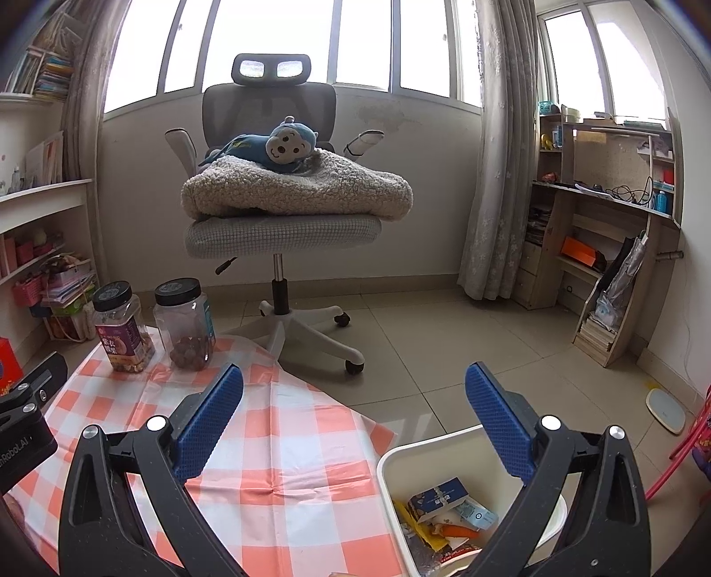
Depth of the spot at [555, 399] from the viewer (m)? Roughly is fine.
about 0.71 metres

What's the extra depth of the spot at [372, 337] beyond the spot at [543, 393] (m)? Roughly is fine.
about 0.34 metres

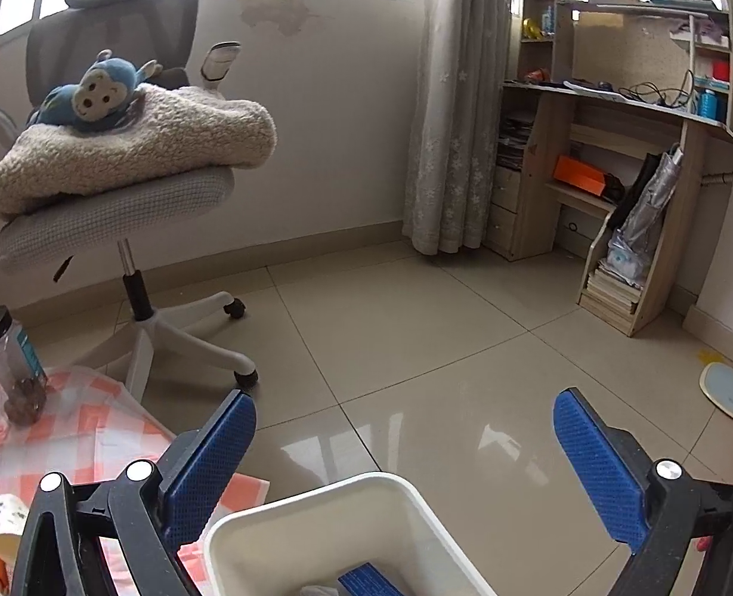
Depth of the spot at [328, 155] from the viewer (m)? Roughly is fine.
about 1.29 metres

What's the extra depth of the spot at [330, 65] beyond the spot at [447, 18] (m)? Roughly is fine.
about 0.21 metres

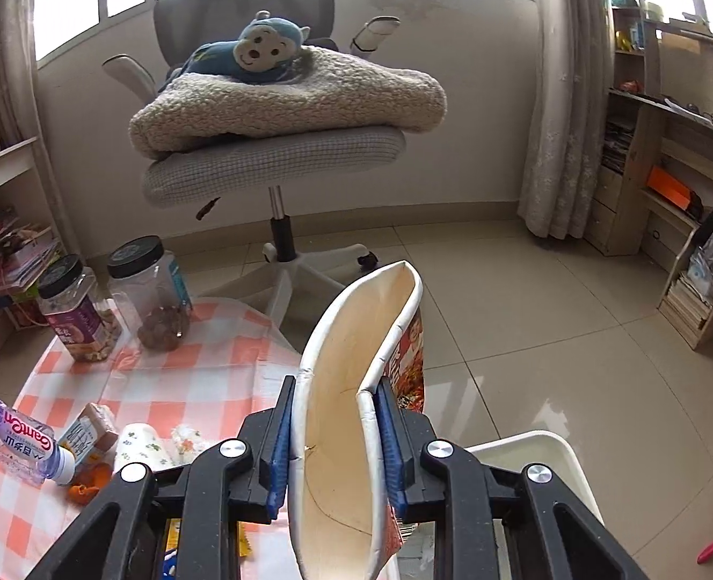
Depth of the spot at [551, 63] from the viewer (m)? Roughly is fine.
about 0.80 metres

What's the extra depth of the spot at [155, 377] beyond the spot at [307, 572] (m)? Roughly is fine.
about 0.33 metres

